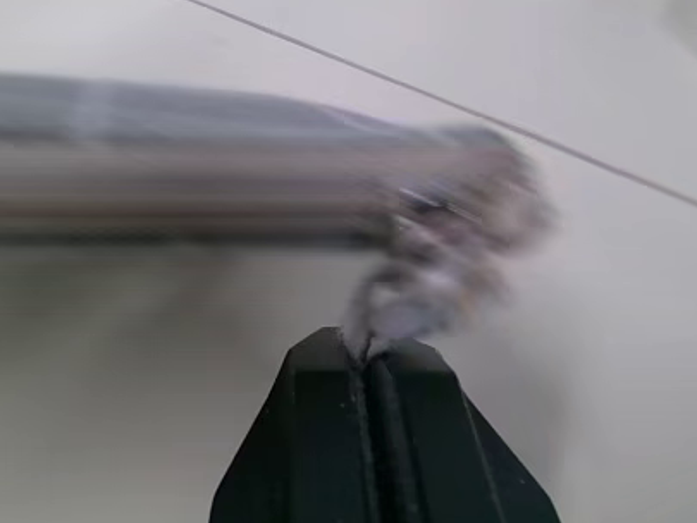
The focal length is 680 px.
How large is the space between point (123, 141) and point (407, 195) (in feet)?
0.118

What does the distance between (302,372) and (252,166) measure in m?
0.027

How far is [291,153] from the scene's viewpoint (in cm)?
8.6

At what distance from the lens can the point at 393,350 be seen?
0.260ft

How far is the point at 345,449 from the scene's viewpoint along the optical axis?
6.5cm

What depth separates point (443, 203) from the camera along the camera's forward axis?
8.7cm

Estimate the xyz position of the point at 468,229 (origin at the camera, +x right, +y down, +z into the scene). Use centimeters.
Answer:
(1.5, -0.4, 8.7)

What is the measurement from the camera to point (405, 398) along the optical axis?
0.071 meters

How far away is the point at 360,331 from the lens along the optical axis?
82mm

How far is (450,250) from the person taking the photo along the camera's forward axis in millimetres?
86

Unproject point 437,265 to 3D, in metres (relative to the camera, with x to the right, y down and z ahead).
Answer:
(0.011, 0.001, 0.085)

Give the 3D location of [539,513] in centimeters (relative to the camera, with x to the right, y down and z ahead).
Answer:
(1.8, 2.4, 6.4)

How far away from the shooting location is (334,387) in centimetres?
7.3

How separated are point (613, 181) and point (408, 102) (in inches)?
2.65

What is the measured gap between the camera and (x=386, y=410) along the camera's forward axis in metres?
0.071
